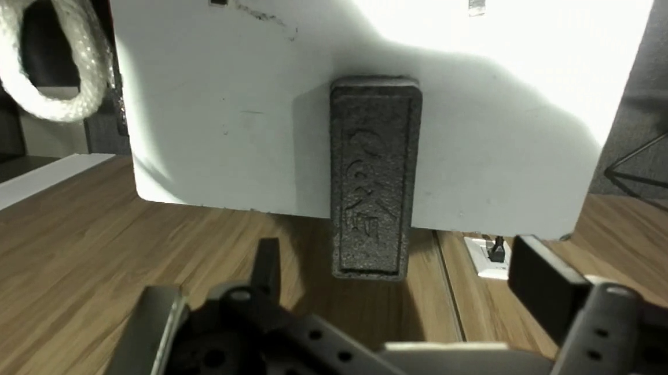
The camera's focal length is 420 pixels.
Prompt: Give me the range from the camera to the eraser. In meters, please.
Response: 0.248

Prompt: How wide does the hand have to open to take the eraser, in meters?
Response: 0.048

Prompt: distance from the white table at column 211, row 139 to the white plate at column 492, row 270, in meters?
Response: 0.642

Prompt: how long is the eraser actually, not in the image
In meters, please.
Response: 0.123

